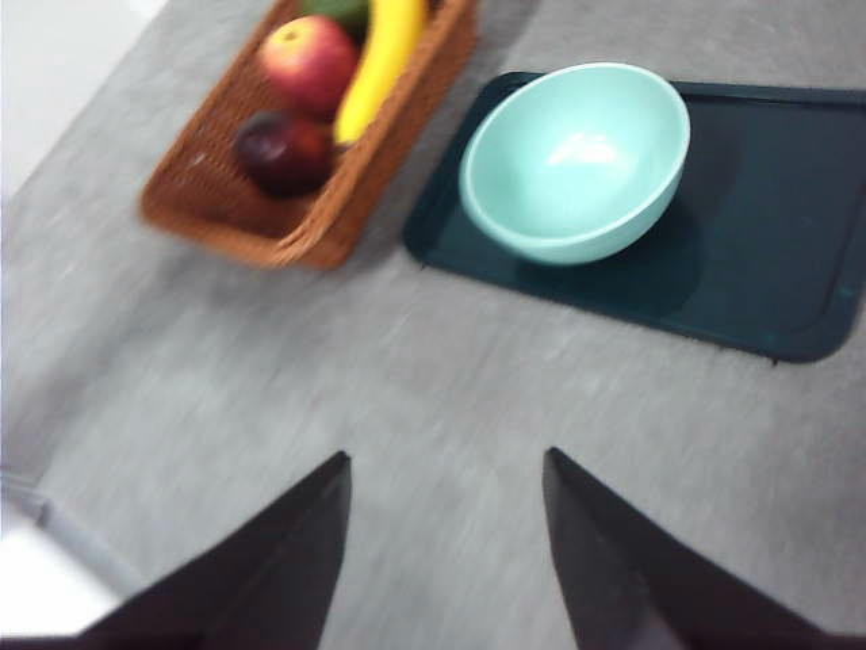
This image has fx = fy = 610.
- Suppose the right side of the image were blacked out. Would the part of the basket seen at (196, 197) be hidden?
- No
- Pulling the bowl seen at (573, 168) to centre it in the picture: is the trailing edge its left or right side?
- Right
